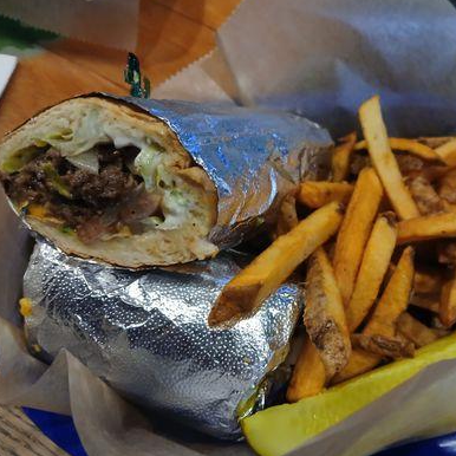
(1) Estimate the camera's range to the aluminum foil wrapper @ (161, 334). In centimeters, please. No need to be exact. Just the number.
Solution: 28
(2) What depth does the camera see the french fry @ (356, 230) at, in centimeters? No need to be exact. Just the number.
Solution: 29
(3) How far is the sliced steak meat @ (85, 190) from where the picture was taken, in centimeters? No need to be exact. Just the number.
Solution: 27
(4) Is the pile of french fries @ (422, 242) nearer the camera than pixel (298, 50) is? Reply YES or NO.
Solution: YES
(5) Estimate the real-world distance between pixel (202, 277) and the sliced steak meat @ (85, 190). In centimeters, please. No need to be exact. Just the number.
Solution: 5
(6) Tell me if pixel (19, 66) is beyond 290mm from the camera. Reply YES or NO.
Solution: YES
